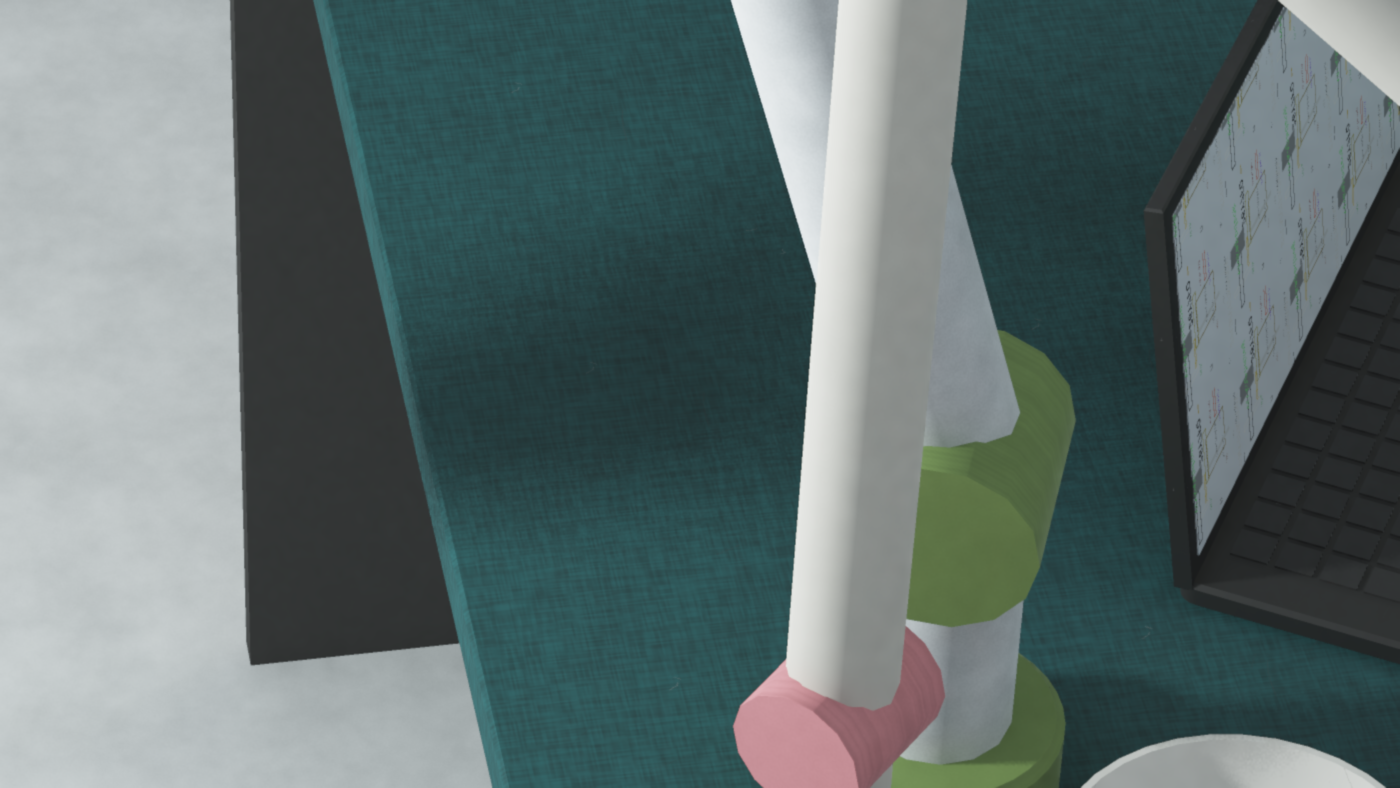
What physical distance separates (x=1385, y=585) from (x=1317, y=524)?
4.4cm

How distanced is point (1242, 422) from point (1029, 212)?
20.3 centimetres

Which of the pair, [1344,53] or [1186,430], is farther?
[1186,430]

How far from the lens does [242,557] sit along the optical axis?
333.1 cm

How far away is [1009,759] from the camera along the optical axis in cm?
219.8

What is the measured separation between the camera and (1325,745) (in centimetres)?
225.9

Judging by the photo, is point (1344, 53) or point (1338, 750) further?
point (1338, 750)

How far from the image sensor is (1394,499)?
2.352 meters

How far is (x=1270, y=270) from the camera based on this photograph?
7.704ft

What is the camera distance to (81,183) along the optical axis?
3586mm

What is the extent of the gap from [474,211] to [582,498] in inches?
7.57

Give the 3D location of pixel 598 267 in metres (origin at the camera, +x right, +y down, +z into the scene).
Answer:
(-0.044, -0.055, 2.467)

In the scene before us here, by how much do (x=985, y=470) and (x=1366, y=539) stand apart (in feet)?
0.989

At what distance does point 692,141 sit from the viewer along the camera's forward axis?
8.317ft

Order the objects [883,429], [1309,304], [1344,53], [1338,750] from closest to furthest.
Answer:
1. [1344,53]
2. [883,429]
3. [1338,750]
4. [1309,304]

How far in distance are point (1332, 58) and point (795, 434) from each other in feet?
0.906

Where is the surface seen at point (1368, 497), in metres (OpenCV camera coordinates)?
(0.277, 0.043, 2.353)

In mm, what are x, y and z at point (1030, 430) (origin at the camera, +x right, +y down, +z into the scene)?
(123, 14, 2114)

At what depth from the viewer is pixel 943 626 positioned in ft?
7.043

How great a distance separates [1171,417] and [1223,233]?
0.259ft

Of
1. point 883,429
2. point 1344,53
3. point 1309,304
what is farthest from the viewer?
point 1309,304

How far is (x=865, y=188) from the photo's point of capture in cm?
183.4
